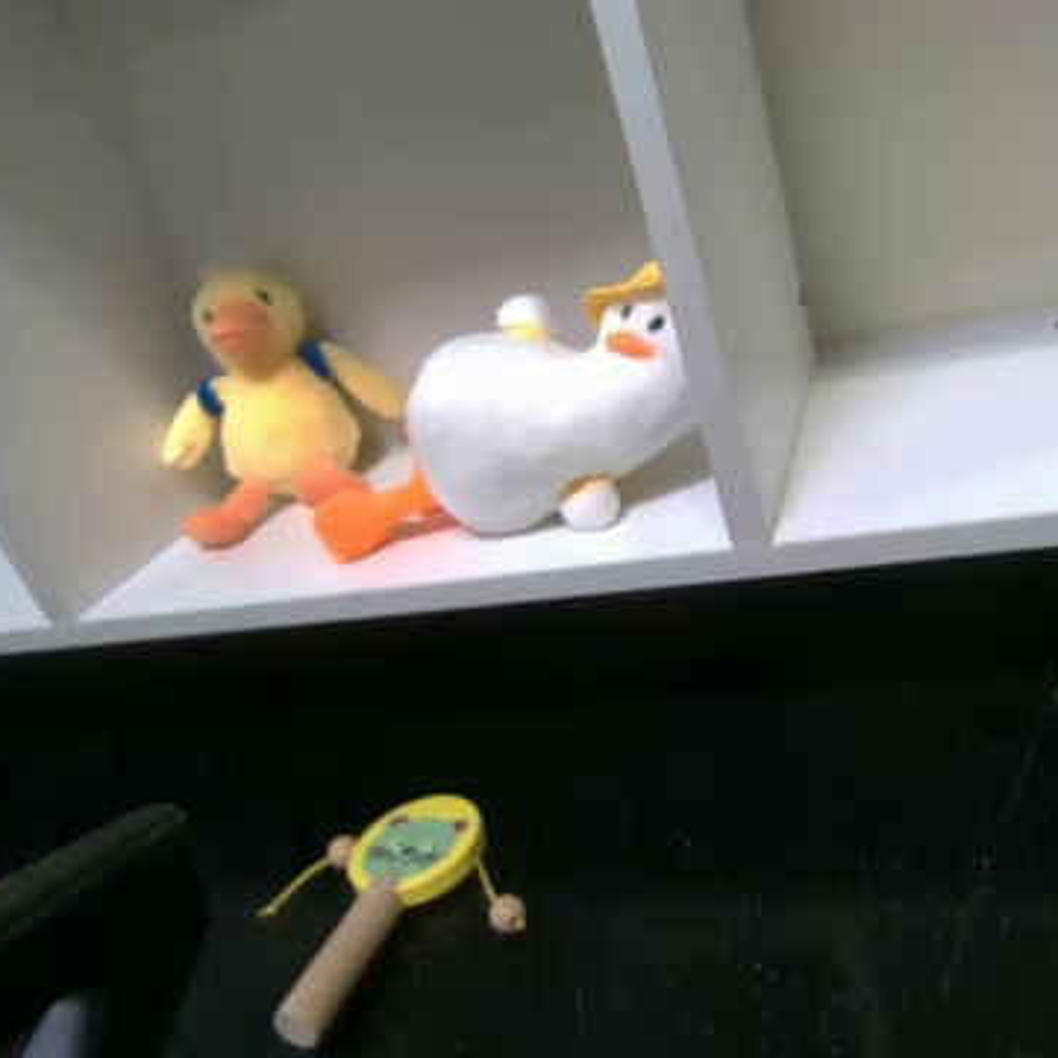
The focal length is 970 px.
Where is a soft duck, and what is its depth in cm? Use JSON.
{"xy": [539, 415], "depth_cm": 34.2}
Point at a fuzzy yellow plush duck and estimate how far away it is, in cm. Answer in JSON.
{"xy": [277, 409], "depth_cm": 45.4}
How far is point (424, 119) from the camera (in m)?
0.437
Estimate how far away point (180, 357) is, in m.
0.491
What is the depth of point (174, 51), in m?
0.442
